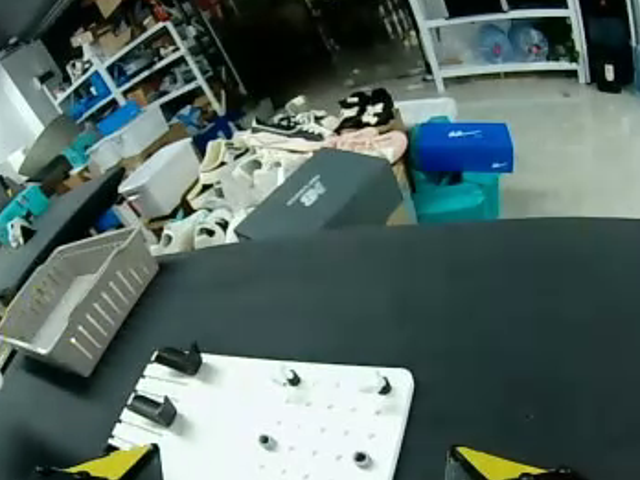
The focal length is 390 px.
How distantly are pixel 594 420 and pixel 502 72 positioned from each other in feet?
10.663

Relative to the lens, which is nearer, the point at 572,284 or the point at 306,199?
the point at 572,284

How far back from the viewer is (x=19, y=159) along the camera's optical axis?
346.4 centimetres

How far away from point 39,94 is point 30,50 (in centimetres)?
73.9

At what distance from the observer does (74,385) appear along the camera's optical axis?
0.443m

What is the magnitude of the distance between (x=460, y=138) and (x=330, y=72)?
3.251 m

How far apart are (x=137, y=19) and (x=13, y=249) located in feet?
8.543

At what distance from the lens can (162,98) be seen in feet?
11.251

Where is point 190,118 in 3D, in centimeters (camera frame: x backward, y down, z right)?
(-337.9, -117.4, -118.3)

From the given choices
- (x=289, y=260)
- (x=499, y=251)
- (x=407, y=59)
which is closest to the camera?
(x=499, y=251)

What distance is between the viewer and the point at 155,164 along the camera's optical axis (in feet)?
5.982

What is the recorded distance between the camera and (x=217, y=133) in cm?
342.5

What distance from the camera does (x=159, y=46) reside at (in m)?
3.259

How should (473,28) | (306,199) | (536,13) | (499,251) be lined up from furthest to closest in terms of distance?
(473,28) → (536,13) → (306,199) → (499,251)

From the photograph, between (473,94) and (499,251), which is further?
(473,94)

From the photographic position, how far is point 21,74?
3.631 meters

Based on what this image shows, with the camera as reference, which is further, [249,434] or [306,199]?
[306,199]

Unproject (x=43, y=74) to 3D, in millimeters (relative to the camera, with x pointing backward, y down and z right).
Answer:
(-3876, -2418, -3572)

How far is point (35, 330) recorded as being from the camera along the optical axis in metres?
0.627

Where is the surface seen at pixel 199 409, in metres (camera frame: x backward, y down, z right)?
(-0.325, 0.156, -0.114)

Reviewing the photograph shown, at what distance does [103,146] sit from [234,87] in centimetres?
159.7

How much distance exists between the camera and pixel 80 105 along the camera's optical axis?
13.004 ft

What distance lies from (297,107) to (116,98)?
3324 millimetres
